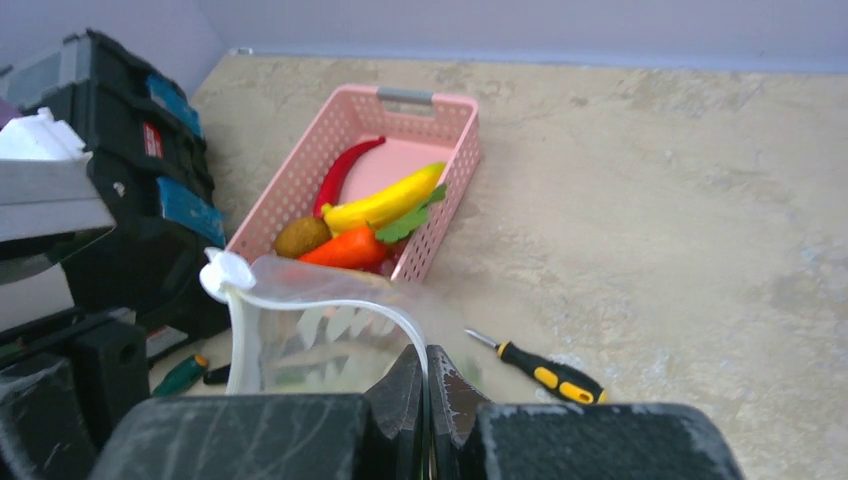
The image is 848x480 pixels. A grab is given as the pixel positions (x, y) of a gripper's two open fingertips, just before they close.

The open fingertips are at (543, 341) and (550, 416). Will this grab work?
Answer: Yes

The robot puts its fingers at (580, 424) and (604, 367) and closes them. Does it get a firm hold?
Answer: Yes

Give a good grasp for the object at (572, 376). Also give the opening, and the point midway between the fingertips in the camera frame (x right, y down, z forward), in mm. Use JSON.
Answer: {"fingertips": [[535, 400], [554, 352]], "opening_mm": 49, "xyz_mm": [107, 123, 409]}

